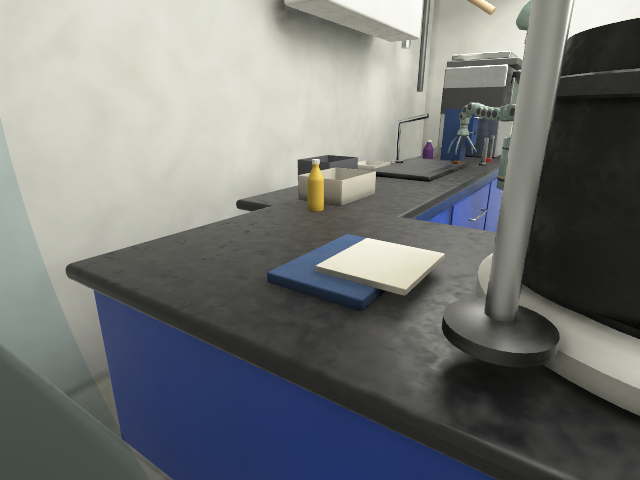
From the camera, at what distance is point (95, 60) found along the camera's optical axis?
1742mm

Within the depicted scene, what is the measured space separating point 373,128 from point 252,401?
365.5cm

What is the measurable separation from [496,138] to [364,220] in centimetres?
258.3

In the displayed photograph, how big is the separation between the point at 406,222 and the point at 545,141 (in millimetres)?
991

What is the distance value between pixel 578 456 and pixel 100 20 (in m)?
2.18

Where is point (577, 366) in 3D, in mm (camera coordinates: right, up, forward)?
(398, -196, 604)

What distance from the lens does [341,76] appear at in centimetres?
339.9

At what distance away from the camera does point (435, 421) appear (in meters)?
0.55

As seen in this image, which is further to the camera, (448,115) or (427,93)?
(427,93)

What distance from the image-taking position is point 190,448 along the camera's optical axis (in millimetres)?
1015

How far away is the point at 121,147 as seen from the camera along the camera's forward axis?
1909 mm

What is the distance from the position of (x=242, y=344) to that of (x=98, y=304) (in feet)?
1.97

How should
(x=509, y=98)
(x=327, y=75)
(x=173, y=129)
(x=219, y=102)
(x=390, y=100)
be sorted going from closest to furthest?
1. (x=173, y=129)
2. (x=219, y=102)
3. (x=327, y=75)
4. (x=509, y=98)
5. (x=390, y=100)

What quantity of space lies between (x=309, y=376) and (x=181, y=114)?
1.91 m

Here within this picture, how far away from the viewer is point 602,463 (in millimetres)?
484

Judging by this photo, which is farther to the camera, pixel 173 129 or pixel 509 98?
pixel 509 98

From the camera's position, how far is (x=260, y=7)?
2489mm

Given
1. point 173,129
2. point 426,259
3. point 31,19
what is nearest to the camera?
point 426,259

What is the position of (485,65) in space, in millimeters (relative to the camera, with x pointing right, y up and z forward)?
(1488, 1569, 3515)

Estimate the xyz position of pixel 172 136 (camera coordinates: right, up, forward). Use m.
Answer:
(-0.804, 0.564, 2.131)

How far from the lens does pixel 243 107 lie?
2.52 metres

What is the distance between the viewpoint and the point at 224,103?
238.7 cm

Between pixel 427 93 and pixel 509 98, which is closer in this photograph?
pixel 509 98
